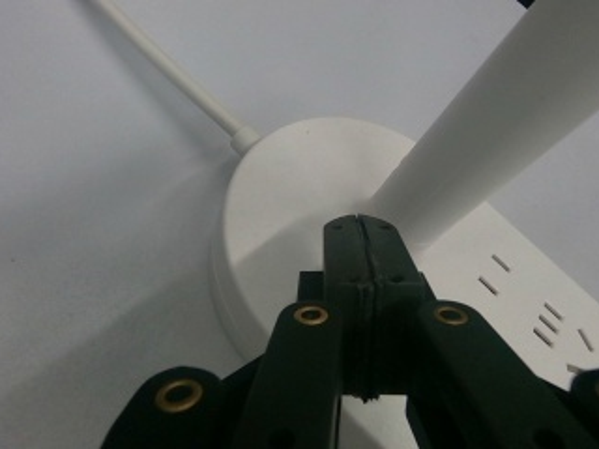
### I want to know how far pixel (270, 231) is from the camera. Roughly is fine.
approximately 12 cm

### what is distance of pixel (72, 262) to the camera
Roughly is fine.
approximately 13 cm

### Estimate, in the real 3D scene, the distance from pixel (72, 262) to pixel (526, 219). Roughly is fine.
approximately 20 cm

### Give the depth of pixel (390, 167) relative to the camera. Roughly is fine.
approximately 15 cm

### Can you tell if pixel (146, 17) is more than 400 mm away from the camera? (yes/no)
no

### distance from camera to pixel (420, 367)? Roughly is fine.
approximately 7 cm

